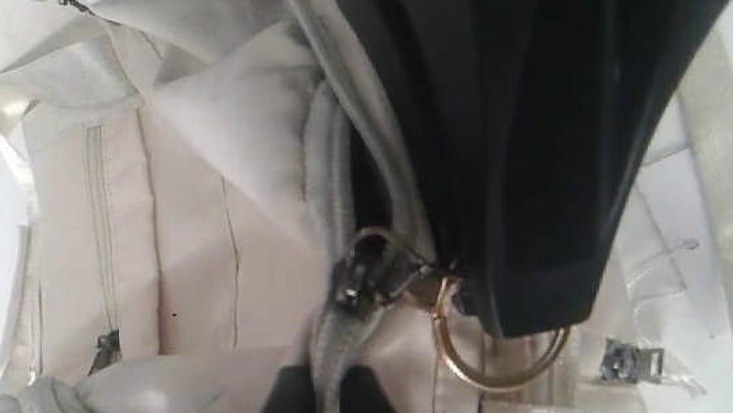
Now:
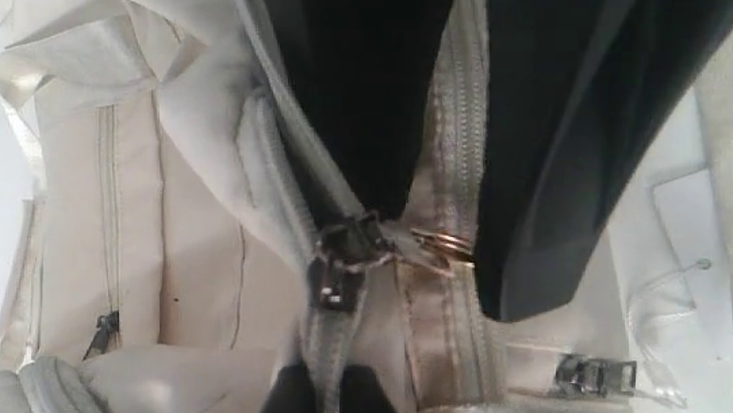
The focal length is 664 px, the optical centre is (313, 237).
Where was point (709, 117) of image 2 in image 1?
[686, 98]
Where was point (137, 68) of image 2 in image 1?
[120, 87]
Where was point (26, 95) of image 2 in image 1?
[13, 121]
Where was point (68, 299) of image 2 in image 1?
[68, 322]
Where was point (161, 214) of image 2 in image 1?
[155, 231]
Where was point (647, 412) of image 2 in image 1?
[645, 394]
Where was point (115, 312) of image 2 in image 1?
[114, 331]
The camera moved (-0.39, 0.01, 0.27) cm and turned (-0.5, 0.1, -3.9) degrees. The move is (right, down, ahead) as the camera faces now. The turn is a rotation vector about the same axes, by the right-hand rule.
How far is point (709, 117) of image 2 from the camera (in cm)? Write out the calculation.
Same point in image 1: (686, 98)
Lens distortion: small
Corrected for the turn = (686, 98) rotated by (0.5, -0.1, 3.9) degrees = (694, 118)
Disparity in x = 694 - 709 = -15 px
Pixels from centre = 694 - 313 = 381 px
Depth = (focal length * move right - pixels from centre * move ahead) / disparity = (664 * (-0.39) - 381 * 0.27) / (-15) = (-258.96 - 102.87) / (-15) = -361.83 / (-15) = 24.1 cm
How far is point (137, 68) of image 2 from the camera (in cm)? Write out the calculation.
Same point in image 1: (120, 87)
Lens distortion: small
Corrected for the turn = (120, 87) rotated by (0.5, -0.1, 3.9) degrees = (129, 68)
Disparity in x = 129 - 137 = -8 px, too small to triangulate
Depth ≈ 39.7 cm
